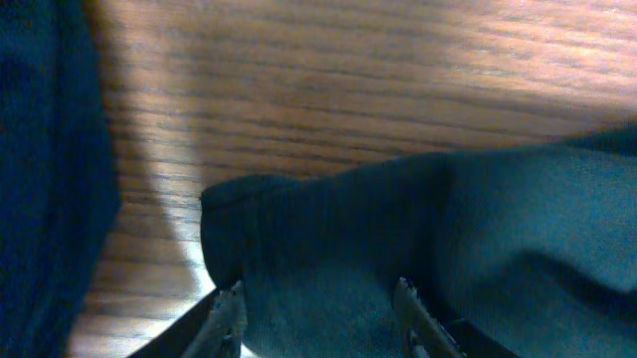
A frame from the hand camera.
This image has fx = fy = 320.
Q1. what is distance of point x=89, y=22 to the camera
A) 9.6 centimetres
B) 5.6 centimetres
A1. A

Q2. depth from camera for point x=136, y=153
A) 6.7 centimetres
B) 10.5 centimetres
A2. B

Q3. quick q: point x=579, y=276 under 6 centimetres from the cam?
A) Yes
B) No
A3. B

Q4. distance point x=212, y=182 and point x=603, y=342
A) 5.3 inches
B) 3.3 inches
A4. A

